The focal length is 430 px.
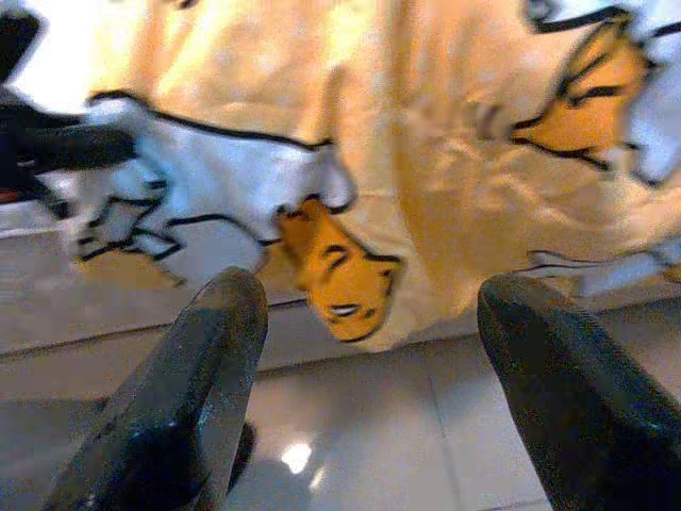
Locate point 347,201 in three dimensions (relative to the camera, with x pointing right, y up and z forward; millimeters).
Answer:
(4, 34, 301)

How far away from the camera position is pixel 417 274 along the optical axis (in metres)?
0.358

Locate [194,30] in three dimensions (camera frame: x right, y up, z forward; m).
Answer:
(-0.090, 0.134, 0.262)

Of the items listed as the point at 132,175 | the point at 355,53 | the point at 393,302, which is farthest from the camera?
the point at 393,302

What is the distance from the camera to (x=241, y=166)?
30.0 centimetres

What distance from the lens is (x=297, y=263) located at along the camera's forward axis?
0.372 meters

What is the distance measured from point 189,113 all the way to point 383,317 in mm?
216

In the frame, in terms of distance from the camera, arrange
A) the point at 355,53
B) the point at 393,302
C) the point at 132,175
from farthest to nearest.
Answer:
the point at 393,302 → the point at 132,175 → the point at 355,53

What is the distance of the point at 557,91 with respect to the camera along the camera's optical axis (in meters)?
0.248

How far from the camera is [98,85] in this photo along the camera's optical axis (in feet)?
0.908

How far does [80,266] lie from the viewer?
36.6 cm

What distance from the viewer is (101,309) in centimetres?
50.2

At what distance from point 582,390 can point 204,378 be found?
0.183ft

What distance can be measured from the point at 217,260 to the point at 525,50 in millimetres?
270

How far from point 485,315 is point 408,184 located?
0.233m

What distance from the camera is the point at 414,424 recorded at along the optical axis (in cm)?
71.1

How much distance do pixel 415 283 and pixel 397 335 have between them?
5.7 centimetres

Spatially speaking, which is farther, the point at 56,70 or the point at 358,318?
the point at 358,318

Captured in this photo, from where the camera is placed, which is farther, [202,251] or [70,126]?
[202,251]

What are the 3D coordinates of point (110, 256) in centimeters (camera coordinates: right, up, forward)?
(-19.0, -0.4, 35.6)

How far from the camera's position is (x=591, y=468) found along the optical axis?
65 mm

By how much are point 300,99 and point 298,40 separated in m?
0.033

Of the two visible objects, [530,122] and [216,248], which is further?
[216,248]
